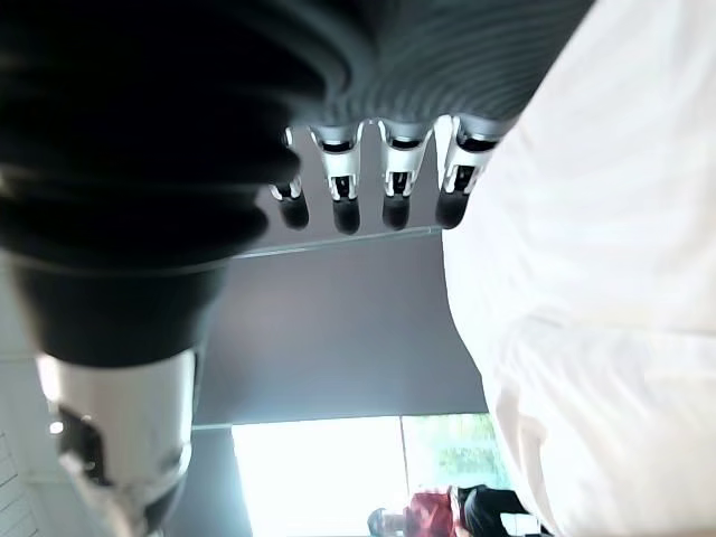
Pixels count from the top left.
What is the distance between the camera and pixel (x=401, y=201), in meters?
0.176 meters

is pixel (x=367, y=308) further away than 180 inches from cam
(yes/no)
no

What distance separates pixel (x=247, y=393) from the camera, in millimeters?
2222 millimeters

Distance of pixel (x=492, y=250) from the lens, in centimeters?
65.8 centimeters

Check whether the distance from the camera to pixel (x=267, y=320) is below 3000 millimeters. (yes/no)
yes

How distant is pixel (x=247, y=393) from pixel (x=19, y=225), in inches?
91.8 inches

